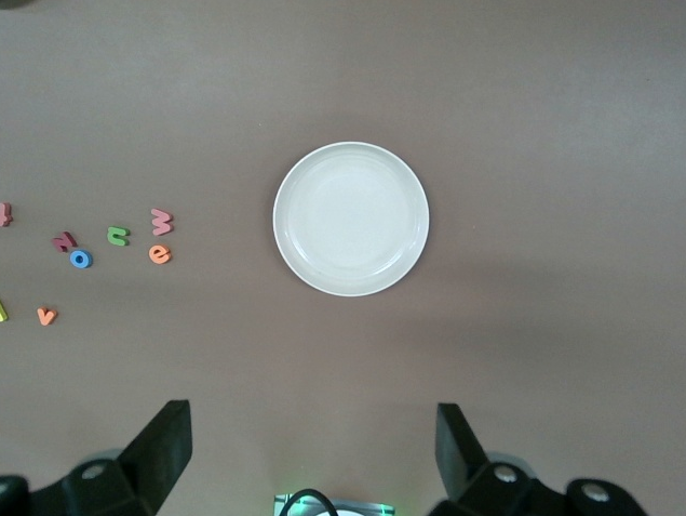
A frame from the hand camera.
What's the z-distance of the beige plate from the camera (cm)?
55.2 centimeters
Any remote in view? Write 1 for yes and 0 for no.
0
